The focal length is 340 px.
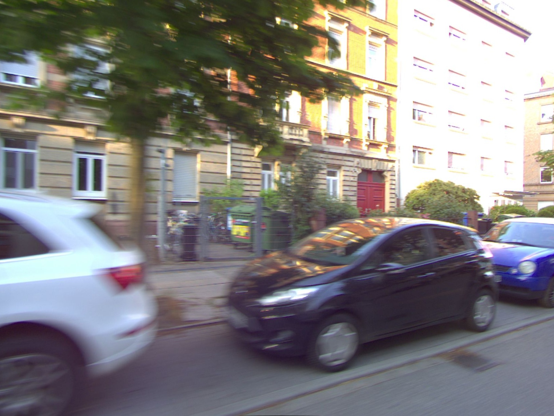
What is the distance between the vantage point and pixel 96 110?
4.86 metres

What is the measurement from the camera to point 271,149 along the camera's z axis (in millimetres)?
6655

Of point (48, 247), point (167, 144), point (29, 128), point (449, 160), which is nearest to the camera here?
point (48, 247)

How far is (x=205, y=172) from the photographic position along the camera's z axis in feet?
50.1

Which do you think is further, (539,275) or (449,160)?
(449,160)

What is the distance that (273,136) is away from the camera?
629 centimetres

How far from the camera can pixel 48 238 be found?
7.86ft

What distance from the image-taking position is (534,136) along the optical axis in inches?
1571

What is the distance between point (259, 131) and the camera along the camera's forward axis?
226 inches

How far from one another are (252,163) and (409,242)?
12.5 metres

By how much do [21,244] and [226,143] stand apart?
1347cm

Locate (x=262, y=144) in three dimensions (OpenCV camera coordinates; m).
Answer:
(-0.28, -1.17, 6.57)

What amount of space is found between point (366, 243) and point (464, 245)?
182cm

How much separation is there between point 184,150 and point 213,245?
5.45 metres

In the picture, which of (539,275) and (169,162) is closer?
(539,275)

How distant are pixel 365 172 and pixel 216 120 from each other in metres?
16.0

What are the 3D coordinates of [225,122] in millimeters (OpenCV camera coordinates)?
(-844, -1362, 5654)

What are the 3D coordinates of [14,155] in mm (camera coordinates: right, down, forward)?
(-9132, -1752, 11994)

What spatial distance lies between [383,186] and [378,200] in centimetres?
90

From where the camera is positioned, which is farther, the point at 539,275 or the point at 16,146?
the point at 16,146

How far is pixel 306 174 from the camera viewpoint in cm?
963

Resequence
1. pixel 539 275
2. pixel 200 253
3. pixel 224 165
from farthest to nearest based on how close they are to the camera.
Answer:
pixel 224 165
pixel 200 253
pixel 539 275

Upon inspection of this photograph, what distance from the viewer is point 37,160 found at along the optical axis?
1209 cm
